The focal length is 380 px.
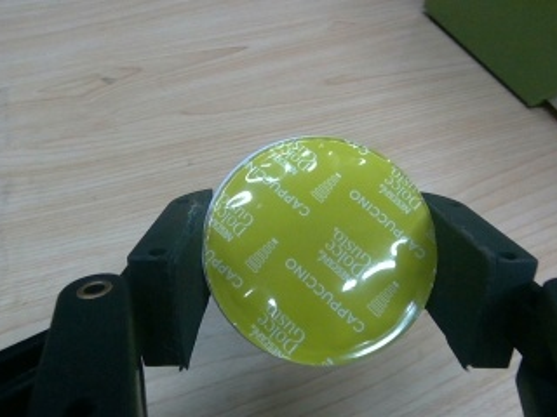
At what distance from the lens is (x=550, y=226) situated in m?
0.181

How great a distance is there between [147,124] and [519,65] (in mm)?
222

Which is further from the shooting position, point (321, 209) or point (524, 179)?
point (524, 179)

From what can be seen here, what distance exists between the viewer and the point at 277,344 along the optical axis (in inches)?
2.87

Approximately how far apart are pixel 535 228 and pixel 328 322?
0.516 ft

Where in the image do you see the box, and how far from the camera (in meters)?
(545, 39), 0.205 meters

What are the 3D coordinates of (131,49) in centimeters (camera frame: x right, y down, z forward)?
(-10.0, -10.8, 25.6)

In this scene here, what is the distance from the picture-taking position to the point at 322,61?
251 millimetres

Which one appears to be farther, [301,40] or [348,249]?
[301,40]

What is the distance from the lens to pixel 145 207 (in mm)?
184

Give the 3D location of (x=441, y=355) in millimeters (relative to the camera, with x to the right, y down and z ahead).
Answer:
(64, 58, 147)

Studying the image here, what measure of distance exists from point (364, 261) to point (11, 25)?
0.321 m

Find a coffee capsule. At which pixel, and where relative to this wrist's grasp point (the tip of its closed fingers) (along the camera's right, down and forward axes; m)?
(322, 252), offset (-0.001, 0.001, -0.038)

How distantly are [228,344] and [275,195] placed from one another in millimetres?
91

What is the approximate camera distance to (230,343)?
14.9 cm

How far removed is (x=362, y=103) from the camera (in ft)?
0.748

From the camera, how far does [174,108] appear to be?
0.224m

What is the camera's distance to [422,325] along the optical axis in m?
0.153

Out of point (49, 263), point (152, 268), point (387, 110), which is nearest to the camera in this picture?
point (152, 268)
